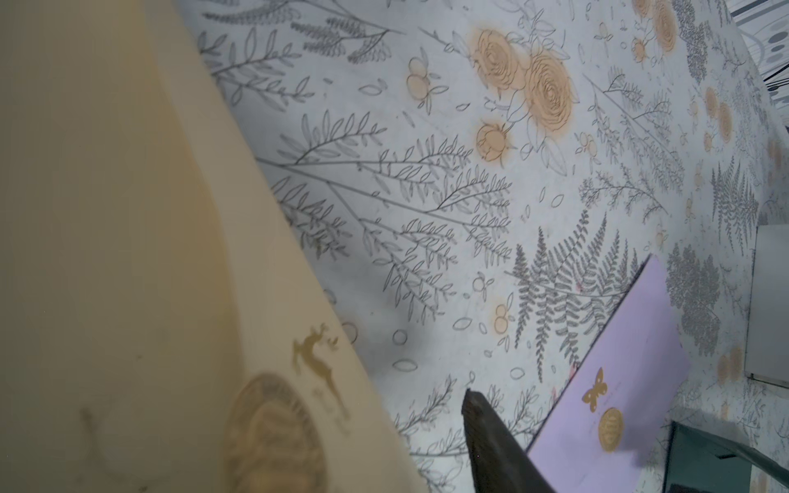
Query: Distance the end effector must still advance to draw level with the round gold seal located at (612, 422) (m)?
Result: 0.052
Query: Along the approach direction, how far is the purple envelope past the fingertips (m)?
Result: 0.040
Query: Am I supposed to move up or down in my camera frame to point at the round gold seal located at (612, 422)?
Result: down
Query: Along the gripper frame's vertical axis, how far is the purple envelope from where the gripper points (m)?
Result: 0.092 down
